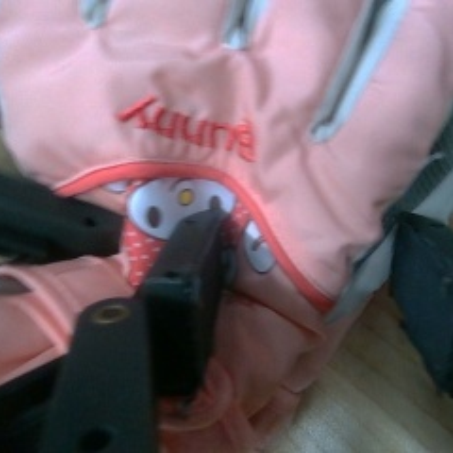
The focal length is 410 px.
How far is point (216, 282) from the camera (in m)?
0.085
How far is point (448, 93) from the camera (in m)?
0.084
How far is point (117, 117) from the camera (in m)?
0.090
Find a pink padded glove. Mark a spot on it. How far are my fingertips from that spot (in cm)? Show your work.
Where the fingertips would meet: at (299, 250), depth ≈ 11.2 cm
Pink padded glove: at (255, 108), depth ≈ 8.9 cm
Ahead = object depth − fingertip depth = 8.9 − 11.2 = -2.3 cm
Right of the fingertips ≈ -1.1 cm
Down from the fingertips ≈ -3.2 cm
Distance = √(ahead² + right² + down²) = √((-2.3)² + (-1.1)² + (-3.2)²) = 4.1 cm
